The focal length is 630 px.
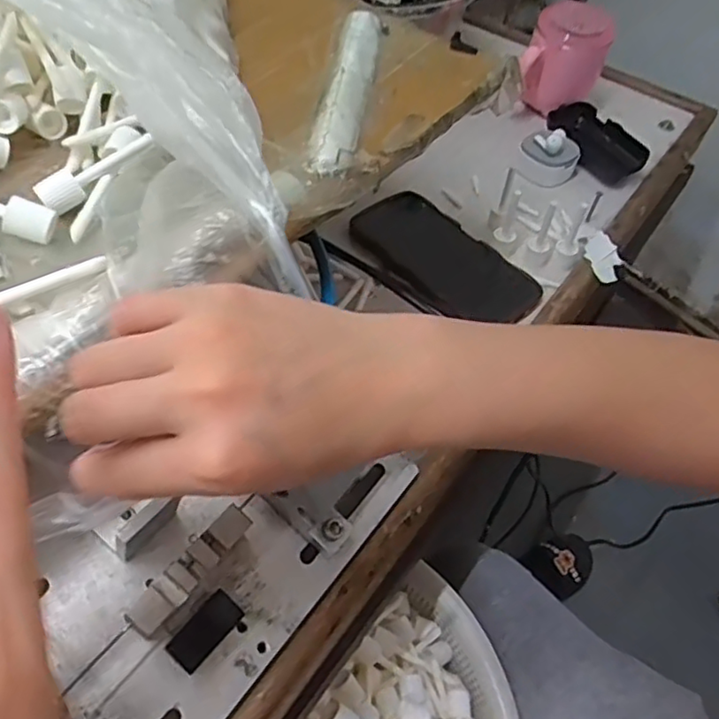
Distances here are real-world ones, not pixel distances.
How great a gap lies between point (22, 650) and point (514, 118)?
71.3 centimetres

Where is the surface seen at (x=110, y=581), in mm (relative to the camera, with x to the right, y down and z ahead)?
(-126, 112, 317)

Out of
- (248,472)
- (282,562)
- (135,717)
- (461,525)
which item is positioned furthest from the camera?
(461,525)

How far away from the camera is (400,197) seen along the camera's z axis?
1.856ft

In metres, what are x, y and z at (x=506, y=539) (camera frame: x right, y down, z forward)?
(0.248, 0.304, 1.061)

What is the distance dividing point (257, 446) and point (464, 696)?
0.40m

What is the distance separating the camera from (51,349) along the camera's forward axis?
0.830 feet

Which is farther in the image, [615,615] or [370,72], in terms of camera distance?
[615,615]

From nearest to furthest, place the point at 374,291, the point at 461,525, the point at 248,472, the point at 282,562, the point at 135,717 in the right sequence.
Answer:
1. the point at 248,472
2. the point at 135,717
3. the point at 282,562
4. the point at 374,291
5. the point at 461,525

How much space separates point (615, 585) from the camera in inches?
46.00

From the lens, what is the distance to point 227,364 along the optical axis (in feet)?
0.64

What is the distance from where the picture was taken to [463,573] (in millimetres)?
654

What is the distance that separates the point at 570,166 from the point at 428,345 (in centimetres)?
47.2

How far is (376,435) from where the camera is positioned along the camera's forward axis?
22.0cm

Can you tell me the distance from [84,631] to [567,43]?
0.68 metres

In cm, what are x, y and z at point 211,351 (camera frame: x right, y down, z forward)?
(-4.7, -0.3, 19.8)

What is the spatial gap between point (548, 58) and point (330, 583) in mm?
568

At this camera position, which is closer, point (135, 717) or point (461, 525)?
point (135, 717)

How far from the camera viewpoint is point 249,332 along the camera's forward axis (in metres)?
0.21

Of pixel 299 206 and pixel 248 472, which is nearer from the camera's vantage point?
pixel 248 472

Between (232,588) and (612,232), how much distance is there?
469 millimetres

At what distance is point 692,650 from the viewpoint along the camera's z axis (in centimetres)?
110.6

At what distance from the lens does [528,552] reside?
1.07 m
